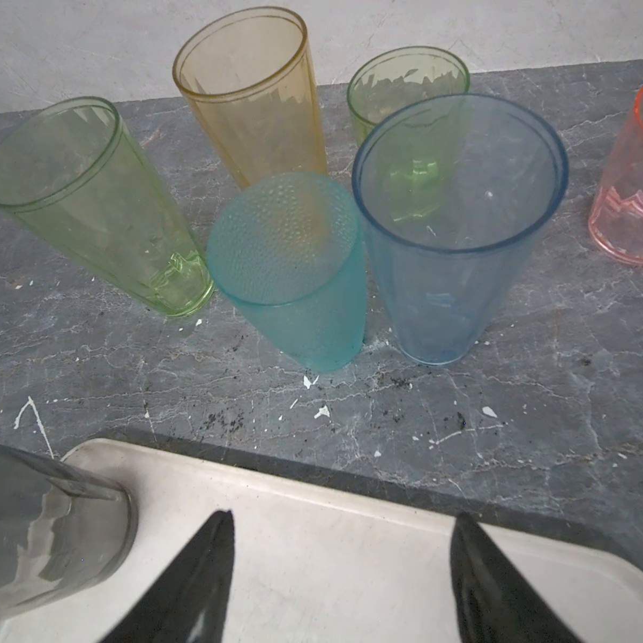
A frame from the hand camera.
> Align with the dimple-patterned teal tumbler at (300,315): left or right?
left
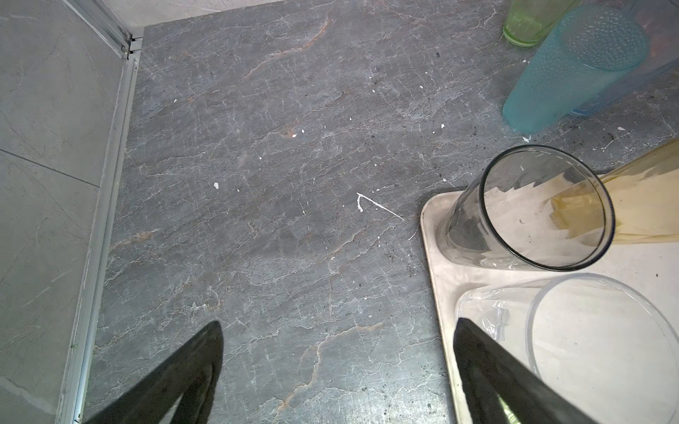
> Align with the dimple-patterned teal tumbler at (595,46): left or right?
right
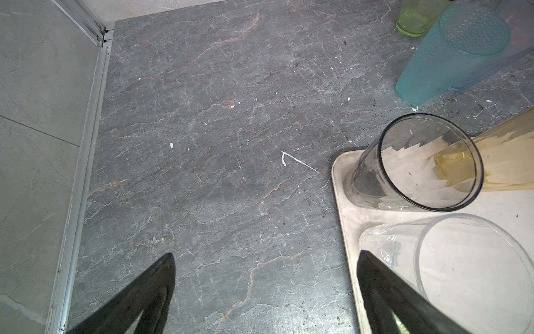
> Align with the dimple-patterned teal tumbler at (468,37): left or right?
right
